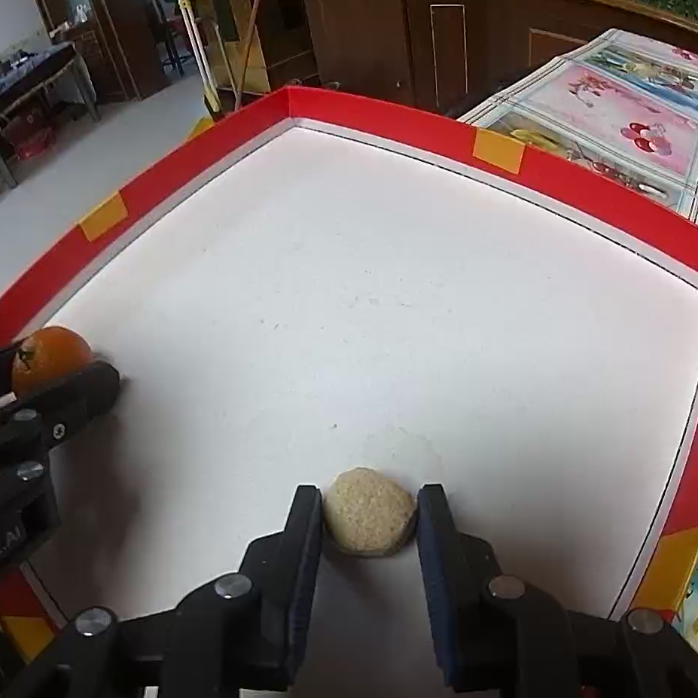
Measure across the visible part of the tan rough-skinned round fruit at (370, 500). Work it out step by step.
Real size ≈ 2.4 cm
Endpoints: (370, 467), (370, 557)
Apparent size = 557 - 467 = 90 px
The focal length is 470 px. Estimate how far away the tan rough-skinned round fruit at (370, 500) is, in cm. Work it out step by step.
Distance = focal length · real size / apparent size = 470 · 2.4 / 90 = 12.5 cm
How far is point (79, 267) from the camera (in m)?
0.189
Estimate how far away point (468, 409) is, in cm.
14.5
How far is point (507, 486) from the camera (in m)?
0.132
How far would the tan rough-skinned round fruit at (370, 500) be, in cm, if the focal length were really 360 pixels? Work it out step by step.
Distance = focal length · real size / apparent size = 360 · 2.4 / 90 = 9.6 cm
